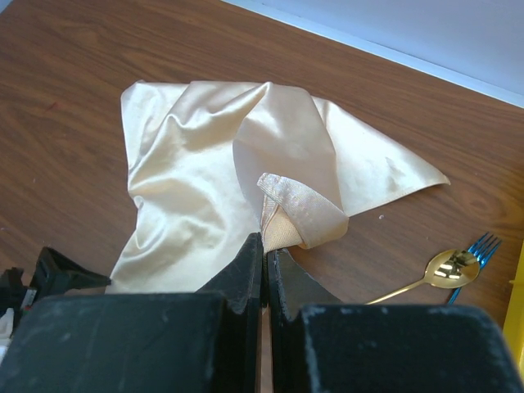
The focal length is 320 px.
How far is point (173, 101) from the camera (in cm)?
47.6
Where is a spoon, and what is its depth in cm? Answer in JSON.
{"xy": [453, 268], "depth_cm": 34.9}
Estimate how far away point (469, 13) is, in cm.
38.5
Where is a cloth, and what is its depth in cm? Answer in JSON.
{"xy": [286, 145], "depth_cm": 36.3}
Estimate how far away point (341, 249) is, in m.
0.388
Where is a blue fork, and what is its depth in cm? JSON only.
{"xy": [485, 247], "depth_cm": 37.1}
